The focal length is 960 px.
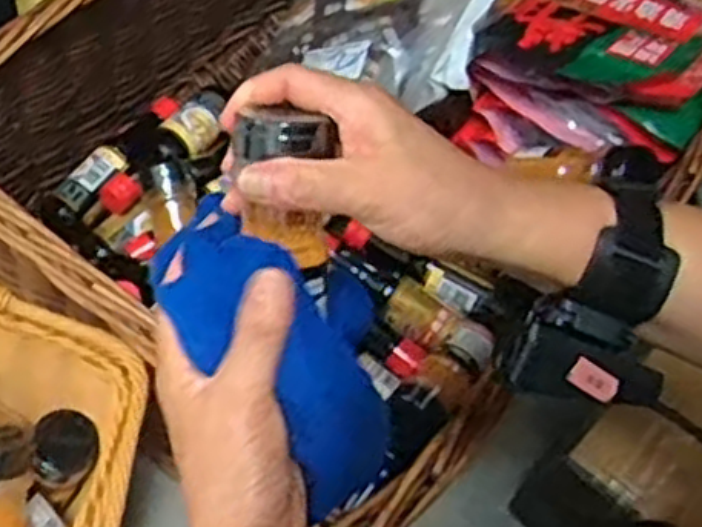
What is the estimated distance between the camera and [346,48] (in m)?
0.891

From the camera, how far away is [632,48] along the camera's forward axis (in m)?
0.787

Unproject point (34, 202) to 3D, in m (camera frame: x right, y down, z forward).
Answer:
(-0.285, -0.054, 0.839)

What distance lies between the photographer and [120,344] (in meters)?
0.622

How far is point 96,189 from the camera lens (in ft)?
2.807

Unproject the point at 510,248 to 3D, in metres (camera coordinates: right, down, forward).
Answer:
(0.067, -0.008, 0.426)

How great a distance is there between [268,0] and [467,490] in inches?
20.69

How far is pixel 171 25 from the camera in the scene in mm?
882

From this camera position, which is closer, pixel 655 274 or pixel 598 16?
pixel 655 274

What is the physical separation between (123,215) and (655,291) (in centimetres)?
54.2

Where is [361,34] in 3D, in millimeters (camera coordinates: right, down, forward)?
(10, -217, 901)

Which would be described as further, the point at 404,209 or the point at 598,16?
the point at 598,16

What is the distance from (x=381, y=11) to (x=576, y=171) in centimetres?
24.9

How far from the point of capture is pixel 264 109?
442 mm

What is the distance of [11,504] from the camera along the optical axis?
634mm

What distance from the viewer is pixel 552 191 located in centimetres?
42.9

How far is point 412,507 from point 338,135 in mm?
269

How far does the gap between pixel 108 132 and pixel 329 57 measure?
22.5 centimetres

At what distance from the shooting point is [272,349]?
408 mm

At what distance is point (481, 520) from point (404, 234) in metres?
0.494
